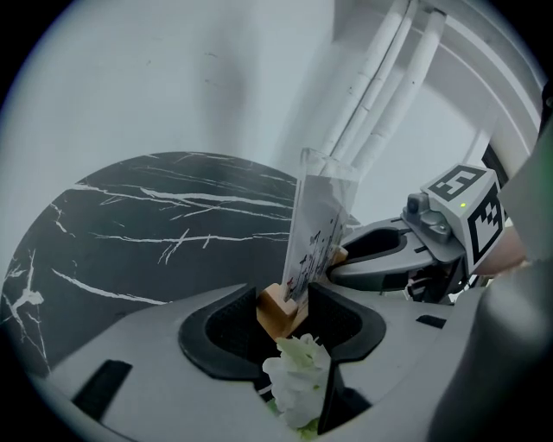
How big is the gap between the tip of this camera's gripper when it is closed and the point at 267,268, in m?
0.05

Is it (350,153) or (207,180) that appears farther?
(350,153)

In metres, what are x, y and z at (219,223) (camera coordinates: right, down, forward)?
(-0.084, 0.003, 0.178)

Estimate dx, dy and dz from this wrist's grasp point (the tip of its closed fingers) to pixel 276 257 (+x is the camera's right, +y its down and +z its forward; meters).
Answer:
(-0.010, -0.003, 0.063)

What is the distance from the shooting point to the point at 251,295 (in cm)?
8.7

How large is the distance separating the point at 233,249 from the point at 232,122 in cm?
45.6

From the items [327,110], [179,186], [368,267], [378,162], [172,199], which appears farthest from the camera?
[327,110]

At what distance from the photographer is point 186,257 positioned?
0.12 metres

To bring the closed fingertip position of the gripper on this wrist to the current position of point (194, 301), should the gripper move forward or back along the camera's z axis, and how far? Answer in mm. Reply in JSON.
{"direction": "back", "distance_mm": 53}

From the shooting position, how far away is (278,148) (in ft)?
2.36

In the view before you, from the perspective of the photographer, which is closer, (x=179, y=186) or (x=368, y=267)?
(x=368, y=267)

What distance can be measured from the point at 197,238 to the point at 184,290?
2.57 inches

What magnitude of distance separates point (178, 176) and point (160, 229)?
0.14 metres

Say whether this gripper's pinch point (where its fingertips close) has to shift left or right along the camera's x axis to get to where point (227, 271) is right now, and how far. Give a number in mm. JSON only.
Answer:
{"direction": "left", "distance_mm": 64}

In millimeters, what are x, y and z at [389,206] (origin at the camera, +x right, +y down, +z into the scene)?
(569, -72, 547)

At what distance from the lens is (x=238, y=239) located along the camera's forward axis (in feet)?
0.56

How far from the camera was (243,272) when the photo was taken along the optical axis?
141 millimetres

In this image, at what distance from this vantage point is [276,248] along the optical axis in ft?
0.61

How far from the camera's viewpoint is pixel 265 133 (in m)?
0.56

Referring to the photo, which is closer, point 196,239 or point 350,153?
point 196,239

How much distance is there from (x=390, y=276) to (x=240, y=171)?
35.6cm

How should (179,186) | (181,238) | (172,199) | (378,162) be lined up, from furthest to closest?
(378,162) → (179,186) → (172,199) → (181,238)

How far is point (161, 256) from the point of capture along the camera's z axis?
0.11 m

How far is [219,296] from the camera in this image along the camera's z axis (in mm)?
66

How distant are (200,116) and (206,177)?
223 mm

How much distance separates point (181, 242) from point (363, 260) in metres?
0.20

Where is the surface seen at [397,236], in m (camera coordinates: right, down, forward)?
(0.138, 0.018, 0.119)
